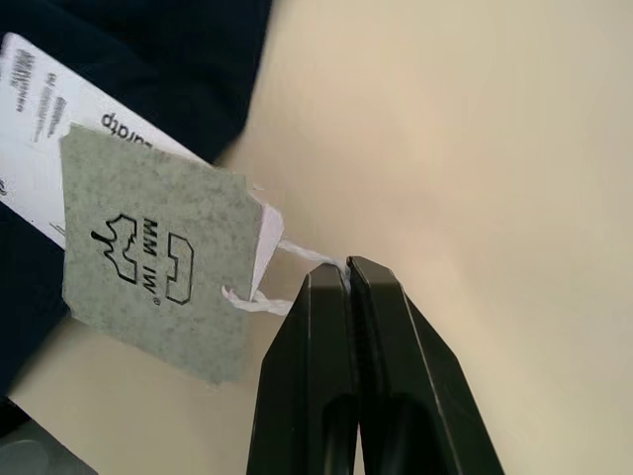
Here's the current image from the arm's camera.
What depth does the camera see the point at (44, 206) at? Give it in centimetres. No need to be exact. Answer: About 13 cm.
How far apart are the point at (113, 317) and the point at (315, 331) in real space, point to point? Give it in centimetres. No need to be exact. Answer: About 9 cm.
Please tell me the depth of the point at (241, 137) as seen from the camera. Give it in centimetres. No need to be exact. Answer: About 16 cm.
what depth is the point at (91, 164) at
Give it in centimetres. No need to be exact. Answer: About 11 cm.
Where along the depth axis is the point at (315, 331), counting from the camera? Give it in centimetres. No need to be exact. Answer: About 7 cm.
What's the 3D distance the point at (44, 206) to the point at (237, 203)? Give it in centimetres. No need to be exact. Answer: About 8 cm.
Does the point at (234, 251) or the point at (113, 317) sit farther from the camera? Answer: The point at (113, 317).
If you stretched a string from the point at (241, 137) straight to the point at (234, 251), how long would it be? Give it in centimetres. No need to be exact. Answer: About 8 cm.
